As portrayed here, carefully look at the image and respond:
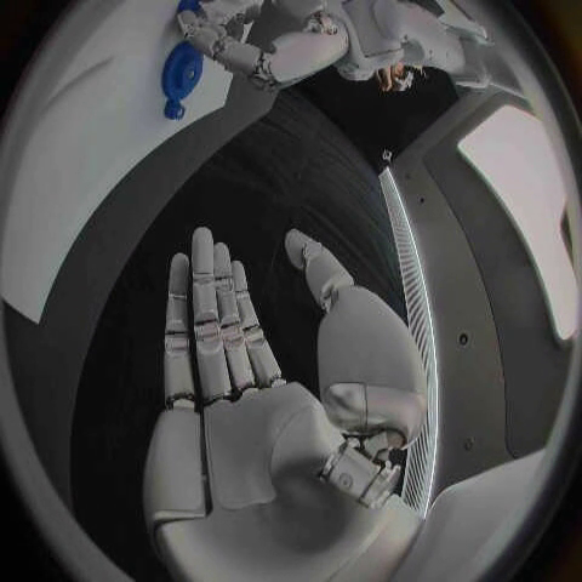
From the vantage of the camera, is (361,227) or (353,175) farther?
(353,175)

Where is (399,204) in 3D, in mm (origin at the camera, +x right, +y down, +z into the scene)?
(1508, -936, 1790)

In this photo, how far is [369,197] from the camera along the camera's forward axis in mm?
1585

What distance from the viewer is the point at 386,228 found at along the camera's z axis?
1.606m

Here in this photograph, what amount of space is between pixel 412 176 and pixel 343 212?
1.554 metres

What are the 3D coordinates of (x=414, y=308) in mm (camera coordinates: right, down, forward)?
(1217, 141, 1297)

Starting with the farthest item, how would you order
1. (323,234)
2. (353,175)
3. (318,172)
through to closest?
(353,175) > (318,172) > (323,234)

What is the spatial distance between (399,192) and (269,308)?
2345 mm

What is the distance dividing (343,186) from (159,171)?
4.753ft

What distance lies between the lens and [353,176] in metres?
1.521

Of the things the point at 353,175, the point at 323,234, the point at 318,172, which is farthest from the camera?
the point at 353,175

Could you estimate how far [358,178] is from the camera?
5.172 feet

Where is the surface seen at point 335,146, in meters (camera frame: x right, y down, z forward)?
(0.535, -1.320, 1.537)

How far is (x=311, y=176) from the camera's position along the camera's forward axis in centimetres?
106.5

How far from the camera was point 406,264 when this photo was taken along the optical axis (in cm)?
150.6

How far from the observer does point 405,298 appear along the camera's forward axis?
140.4cm

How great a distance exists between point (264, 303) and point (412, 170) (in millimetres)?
2490

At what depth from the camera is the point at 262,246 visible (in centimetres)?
69.9

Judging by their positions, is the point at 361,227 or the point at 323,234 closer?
the point at 323,234

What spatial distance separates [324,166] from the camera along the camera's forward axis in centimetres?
122.3

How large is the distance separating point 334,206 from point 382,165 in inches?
77.69

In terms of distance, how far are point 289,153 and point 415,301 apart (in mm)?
1536

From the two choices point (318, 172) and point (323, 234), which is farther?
point (318, 172)
